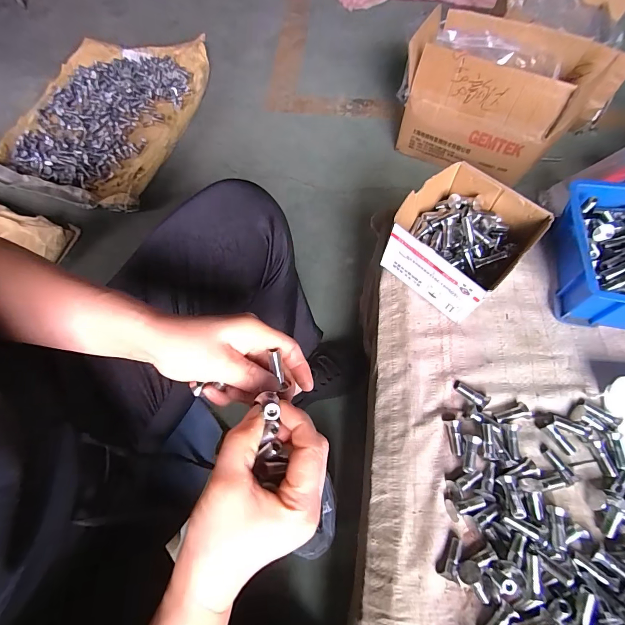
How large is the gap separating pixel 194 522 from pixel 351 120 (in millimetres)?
1187

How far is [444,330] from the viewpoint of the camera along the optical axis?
16.86 inches

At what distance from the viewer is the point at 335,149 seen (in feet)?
3.39

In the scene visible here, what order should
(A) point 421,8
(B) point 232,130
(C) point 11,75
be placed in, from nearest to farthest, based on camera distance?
(B) point 232,130 < (C) point 11,75 < (A) point 421,8

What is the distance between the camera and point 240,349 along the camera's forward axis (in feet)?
0.88

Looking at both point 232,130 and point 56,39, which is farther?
point 56,39

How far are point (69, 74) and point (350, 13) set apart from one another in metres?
1.12

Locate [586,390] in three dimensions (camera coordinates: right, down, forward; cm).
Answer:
(31.1, 8.8, 39.2)

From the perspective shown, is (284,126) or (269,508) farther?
(284,126)

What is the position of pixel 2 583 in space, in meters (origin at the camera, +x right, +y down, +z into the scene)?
(-0.161, 0.141, 0.179)

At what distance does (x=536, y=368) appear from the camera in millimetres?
405

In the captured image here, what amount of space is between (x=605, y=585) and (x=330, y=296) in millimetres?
609

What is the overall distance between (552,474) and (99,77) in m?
1.61

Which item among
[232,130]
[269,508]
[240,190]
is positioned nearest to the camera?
[269,508]

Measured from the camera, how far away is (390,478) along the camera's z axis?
14.00 inches

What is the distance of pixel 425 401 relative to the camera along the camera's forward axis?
0.39 meters

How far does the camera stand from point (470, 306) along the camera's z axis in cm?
39.2

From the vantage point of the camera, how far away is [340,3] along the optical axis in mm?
1472

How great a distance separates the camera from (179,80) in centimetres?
118.7

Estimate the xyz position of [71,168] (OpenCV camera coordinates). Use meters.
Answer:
(-0.674, -0.402, 0.968)

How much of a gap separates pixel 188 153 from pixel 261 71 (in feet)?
1.73

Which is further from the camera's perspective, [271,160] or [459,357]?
[271,160]

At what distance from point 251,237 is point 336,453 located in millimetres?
464
